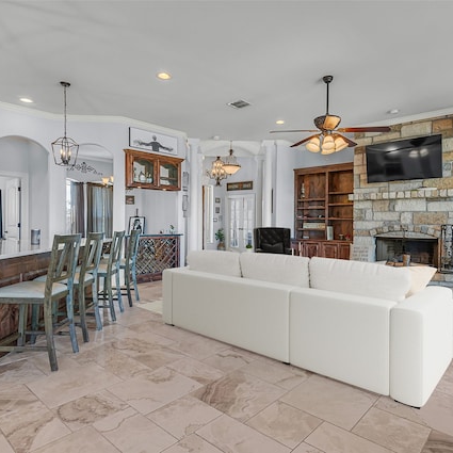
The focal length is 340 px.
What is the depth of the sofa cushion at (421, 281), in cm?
245.5
